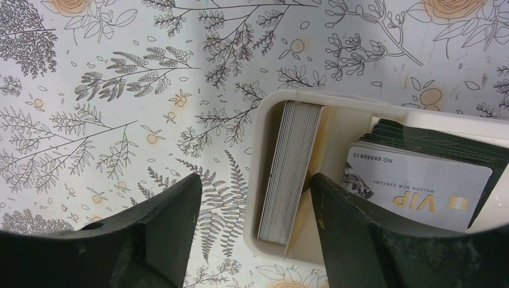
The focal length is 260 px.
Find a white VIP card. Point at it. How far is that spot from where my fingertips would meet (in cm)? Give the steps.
Where the fingertips would meet: pixel (255, 178), depth ≈ 14.9 cm
White VIP card: pixel (428, 188), depth ≈ 16.9 cm
Ahead = object depth - fingertip depth = 16.9 - 14.9 = 2.0 cm
Right of the fingertips ≈ 11.4 cm
Down from the fingertips ≈ 0.9 cm
Straight-line distance = √(ahead² + right² + down²) = √(2.0² + 11.4² + 0.9²) = 11.6 cm
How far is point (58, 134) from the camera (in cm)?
22.7
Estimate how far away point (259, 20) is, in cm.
17.4
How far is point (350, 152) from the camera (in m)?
0.171
